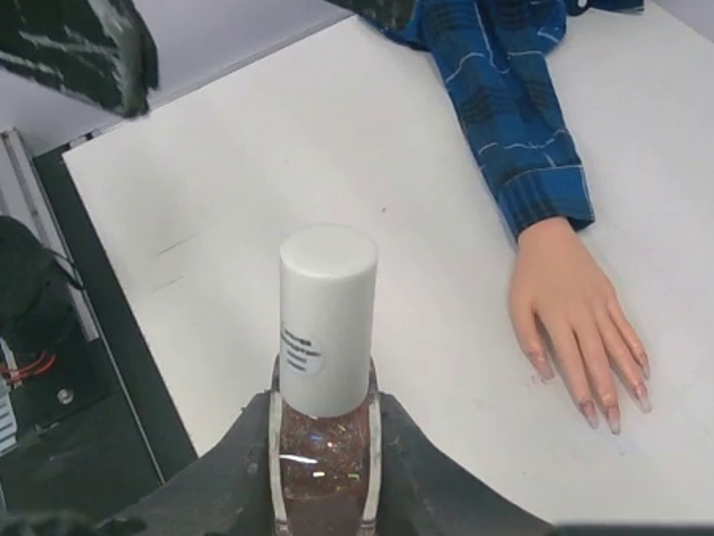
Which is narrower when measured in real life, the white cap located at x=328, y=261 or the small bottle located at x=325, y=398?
The white cap
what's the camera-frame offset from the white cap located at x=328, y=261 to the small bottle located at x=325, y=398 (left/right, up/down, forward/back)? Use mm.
Left: 1 mm, down: 22 mm and forward: 12 mm
